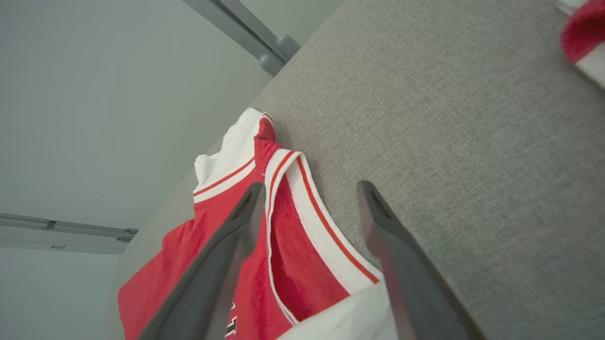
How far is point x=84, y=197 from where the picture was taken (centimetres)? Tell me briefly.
The distance from the camera to point x=84, y=197 is 81.9 cm.
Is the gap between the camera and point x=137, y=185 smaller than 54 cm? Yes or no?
no
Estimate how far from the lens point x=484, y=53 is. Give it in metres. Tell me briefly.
Measured from the camera, point x=484, y=53 is 0.142 m away.
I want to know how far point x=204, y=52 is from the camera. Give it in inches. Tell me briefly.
The range from the camera to point x=204, y=52 is 22.9 in.
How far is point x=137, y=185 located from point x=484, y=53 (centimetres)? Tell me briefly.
The segment joining point x=137, y=185 and point x=484, y=53 has a length of 102.7 cm.
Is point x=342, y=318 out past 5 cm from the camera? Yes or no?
yes
